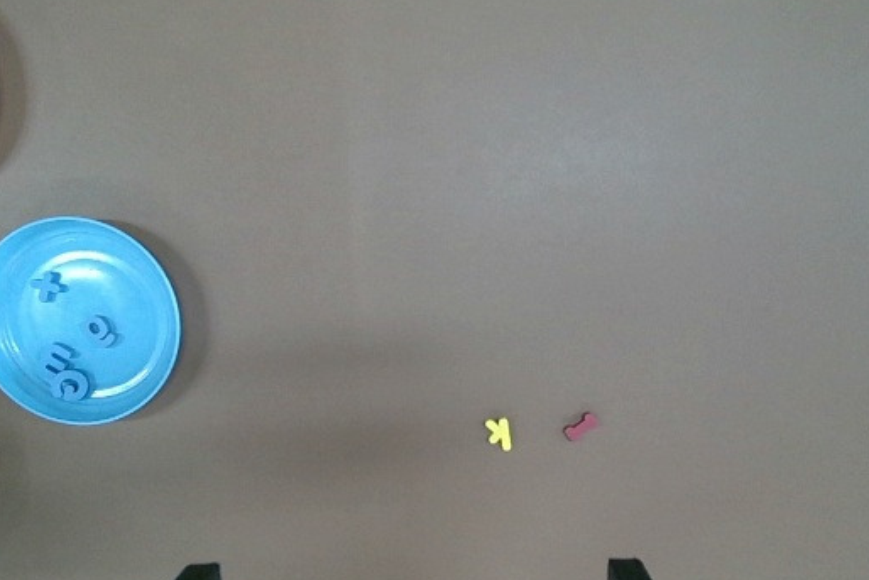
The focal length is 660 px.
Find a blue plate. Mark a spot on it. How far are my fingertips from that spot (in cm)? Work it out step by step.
Where the fingertips would meet: at (415, 572), depth: about 16.4 cm
Blue plate: at (73, 305), depth: about 62.9 cm
Forward = object depth - fingertip depth = 62.9 - 16.4 = 46.5 cm
Right of the fingertips: about -36.2 cm
Down from the fingertips: about -8.8 cm
Total distance = sqrt(forward^2 + right^2 + down^2) = sqrt(46.5^2 + (-36.2)^2 + (-8.8)^2) = 59.6 cm
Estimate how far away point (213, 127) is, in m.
0.612
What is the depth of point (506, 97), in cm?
60.9
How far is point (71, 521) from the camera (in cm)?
67.1
